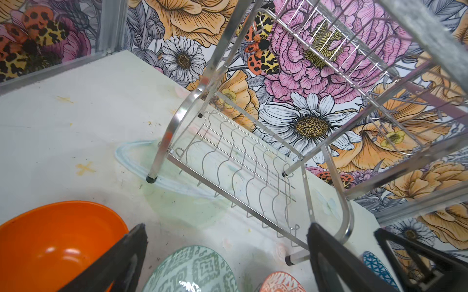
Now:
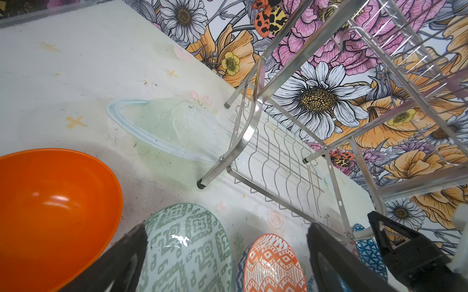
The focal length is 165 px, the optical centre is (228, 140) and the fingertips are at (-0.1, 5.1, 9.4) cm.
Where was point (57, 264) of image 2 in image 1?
out of view
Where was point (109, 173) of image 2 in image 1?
[117, 218]
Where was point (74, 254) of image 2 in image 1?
out of view
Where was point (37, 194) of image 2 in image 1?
[49, 250]
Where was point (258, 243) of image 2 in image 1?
[267, 283]
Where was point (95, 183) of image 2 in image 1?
[104, 232]
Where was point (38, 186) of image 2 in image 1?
[49, 242]
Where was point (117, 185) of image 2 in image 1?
[125, 230]
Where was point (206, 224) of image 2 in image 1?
[213, 266]
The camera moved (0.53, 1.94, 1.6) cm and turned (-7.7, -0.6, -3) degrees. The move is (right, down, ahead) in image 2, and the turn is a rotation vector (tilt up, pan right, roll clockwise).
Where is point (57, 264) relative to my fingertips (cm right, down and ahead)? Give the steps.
Match in image 1: out of view, so can't triangulate
Depth by eye ≈ 15.0 cm
Right of the camera ≈ -15.6 cm
Down from the camera ≈ 10.7 cm
From the fingertips = (right, down, depth) − fingertips = (-15.6, 10.7, 15.0) − (-0.1, 5.1, 9.4) = (-15.5, 5.6, 5.6) cm
Would closing now pinch that exact spot? no
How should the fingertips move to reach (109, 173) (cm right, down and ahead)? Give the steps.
Match in image 1: (117, 218)
Lens distortion: small, but non-square pixels can throw off triangulation
Depth by eye ≈ 17.8 cm
Right of the camera ≈ -12.9 cm
Down from the camera ≈ 3.3 cm
From the fingertips = (right, down, depth) − fingertips = (-12.9, 3.3, 17.8) − (-0.1, 5.1, 9.4) = (-12.8, -1.8, 8.4) cm
Would closing now pinch that exact spot? no
